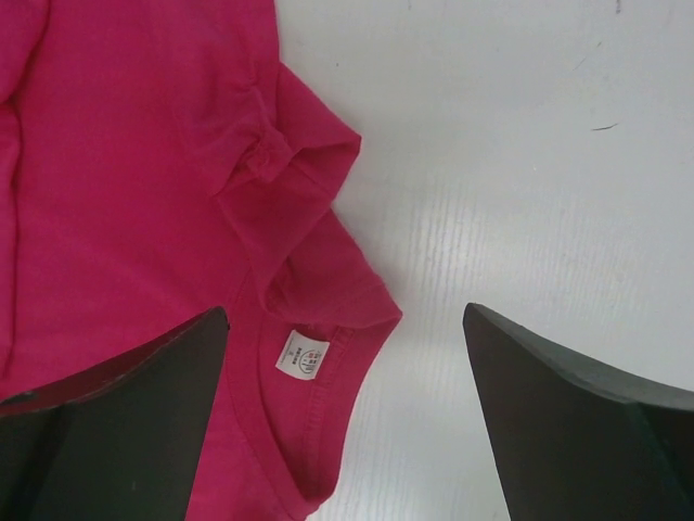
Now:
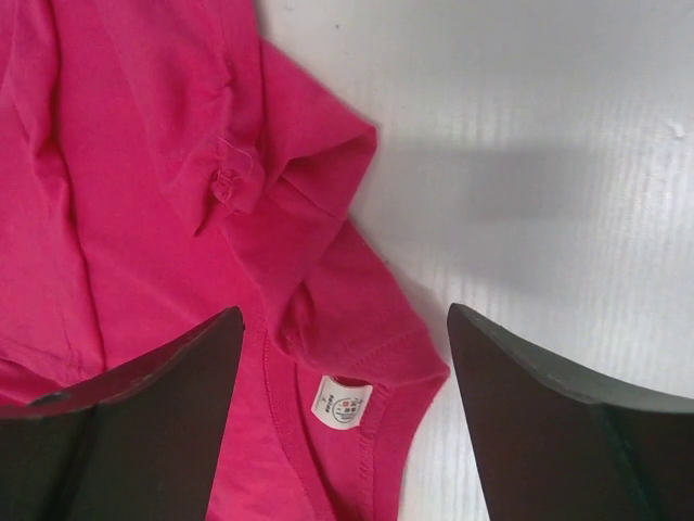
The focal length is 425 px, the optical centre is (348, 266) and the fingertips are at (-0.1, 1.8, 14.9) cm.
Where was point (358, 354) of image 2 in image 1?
[335, 303]
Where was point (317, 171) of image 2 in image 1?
[318, 161]
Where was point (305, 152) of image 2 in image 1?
[312, 144]
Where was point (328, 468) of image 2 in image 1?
[278, 425]
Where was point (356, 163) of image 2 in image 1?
[346, 159]
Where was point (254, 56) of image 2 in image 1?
[274, 69]
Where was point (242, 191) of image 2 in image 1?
[274, 162]
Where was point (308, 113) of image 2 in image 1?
[313, 118]
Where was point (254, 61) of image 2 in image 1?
[273, 72]
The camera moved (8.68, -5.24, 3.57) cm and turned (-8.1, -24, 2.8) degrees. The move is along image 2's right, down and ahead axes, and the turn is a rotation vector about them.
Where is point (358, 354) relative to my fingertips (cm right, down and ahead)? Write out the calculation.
In image 1: (335, 303)
Lens distortion: small
With the camera's turn undone = (335, 303) rotated by (8.1, 24, -2.8) degrees = (522, 238)
Shift in x = 522 - 358 = 164 px
Pixels from centre = 522 - 348 = 174 px
Depth = (focal length * move right - pixels from centre * move ahead) / shift = (425 * 8.68 - 174 * 3.57) / 164 = (3689 - 621.18) / 164 = 3067.82 / 164 = 18.7 cm
Right of the camera = (x - centre x) * depth / focal length = (358 - 348) * 18.7 / 425 = 0.4 cm
Down from the camera = (y - centre y) * depth / focal length = (354 - 266) * 18.7 / 425 = 3.9 cm
From the fingertips = (right, down, depth) - fingertips = (0.4, 3.9, 18.7) - (-0.1, 1.8, 14.9) = (0.5, 2.1, 3.8) cm
Would closing now pinch that exact spot? no
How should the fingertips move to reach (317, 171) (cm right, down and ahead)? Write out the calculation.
In image 1: (318, 161)
Lens distortion: small
With the camera's turn undone = (318, 161) rotated by (8.1, 24, -2.8) degrees = (498, 82)
Shift in x = 498 - 317 = 181 px
Pixels from centre = 498 - 348 = 150 px
Depth = (focal length * move right - pixels from centre * move ahead) / shift = (425 * 8.68 - 150 * 3.57) / 181 = (3689 - 535.5) / 181 = 3153.5 / 181 = 17.4 cm
Right of the camera = (x - centre x) * depth / focal length = (317 - 348) * 17.4 / 425 = -1.3 cm
Down from the camera = (y - centre y) * depth / focal length = (171 - 266) * 17.4 / 425 = -3.9 cm
From the fingertips = (right, down, depth) - fingertips = (-1.3, -3.9, 17.4) - (-0.1, 1.8, 14.9) = (-1.2, -5.7, 2.5) cm
Would closing now pinch that exact spot? no
